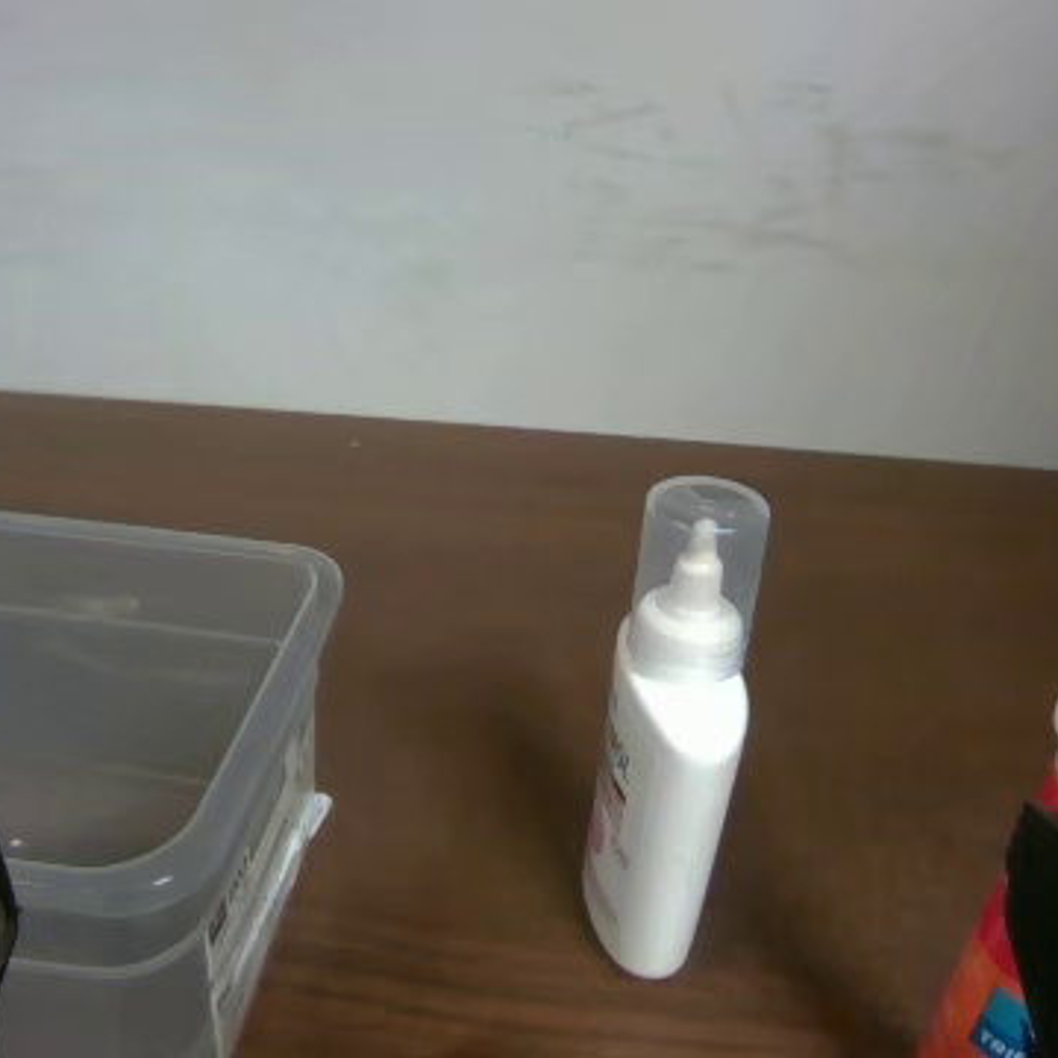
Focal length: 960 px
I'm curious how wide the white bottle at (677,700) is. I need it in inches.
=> For the white bottle at (677,700), the width is 1.4 in.
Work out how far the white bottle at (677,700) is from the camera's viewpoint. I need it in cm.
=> Seen from the camera, the white bottle at (677,700) lies at a depth of 23.6 cm.
